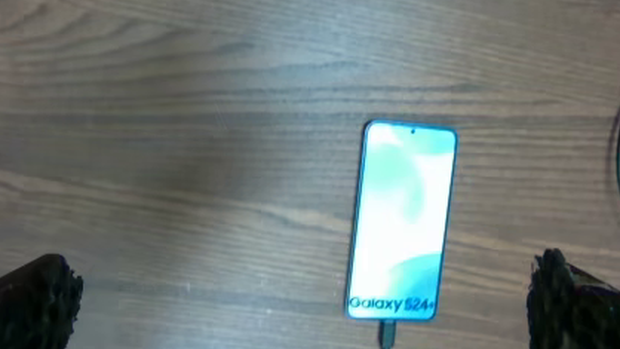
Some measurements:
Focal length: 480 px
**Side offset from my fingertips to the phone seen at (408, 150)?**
right by 7.7 cm

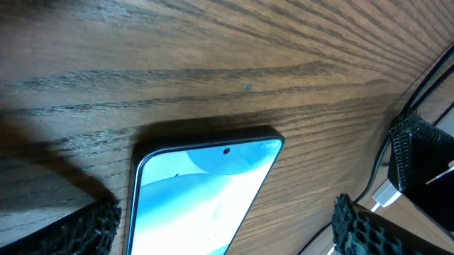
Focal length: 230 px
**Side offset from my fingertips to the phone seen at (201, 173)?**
left by 1.1 cm

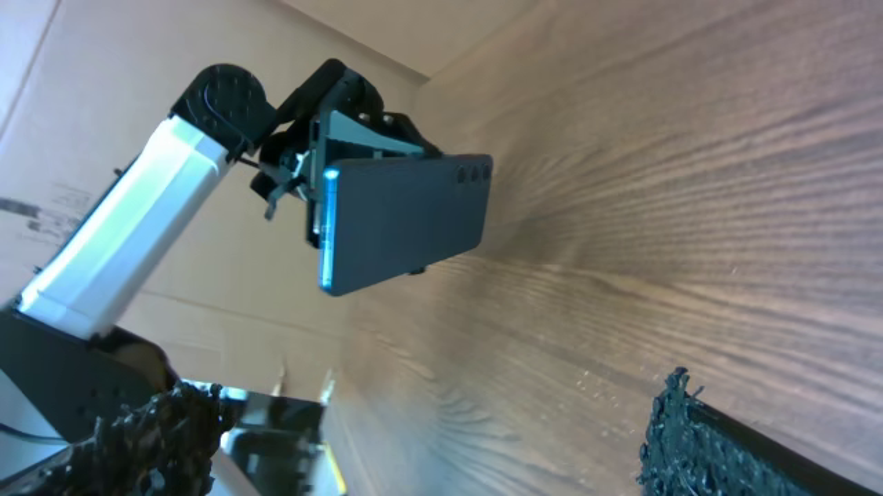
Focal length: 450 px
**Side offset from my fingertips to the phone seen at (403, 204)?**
left by 2.2 cm

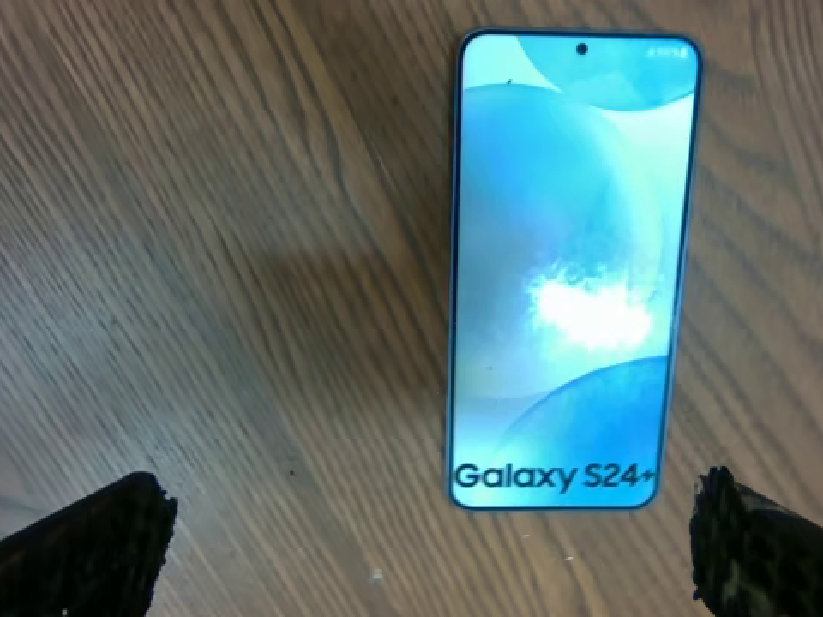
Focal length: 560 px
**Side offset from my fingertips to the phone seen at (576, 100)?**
right by 4.3 cm

